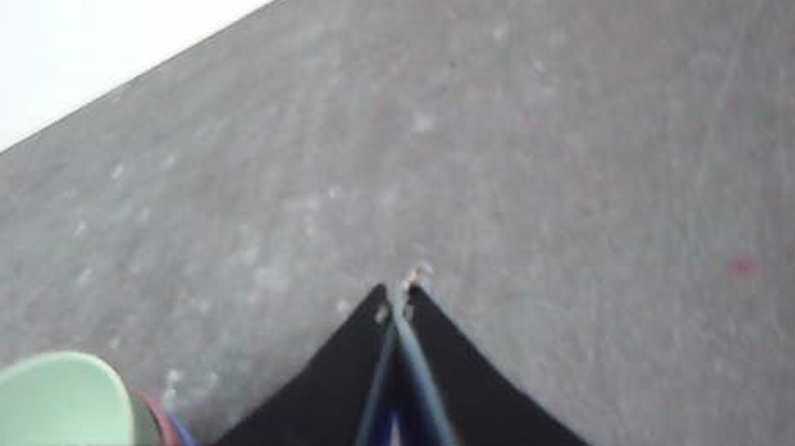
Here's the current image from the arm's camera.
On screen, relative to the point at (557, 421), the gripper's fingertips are higher.
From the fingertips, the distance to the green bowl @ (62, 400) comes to 0.26 m.
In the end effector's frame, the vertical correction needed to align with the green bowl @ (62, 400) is 0.15 m down.
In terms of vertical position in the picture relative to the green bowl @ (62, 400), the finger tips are further up.
